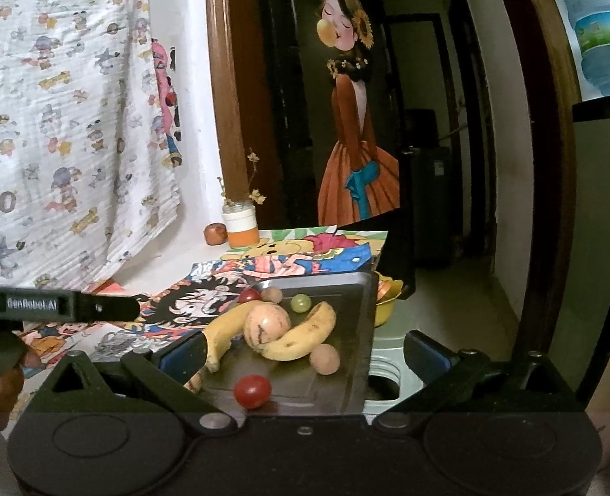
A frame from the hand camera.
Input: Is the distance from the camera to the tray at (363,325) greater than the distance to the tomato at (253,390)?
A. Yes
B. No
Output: A
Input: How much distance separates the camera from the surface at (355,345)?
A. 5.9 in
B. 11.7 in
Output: B
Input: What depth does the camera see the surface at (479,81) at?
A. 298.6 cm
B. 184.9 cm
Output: B
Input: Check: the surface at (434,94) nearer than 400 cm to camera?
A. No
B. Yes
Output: B
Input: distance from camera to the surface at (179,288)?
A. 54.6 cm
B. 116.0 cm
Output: A
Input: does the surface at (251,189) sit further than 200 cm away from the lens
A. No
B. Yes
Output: A
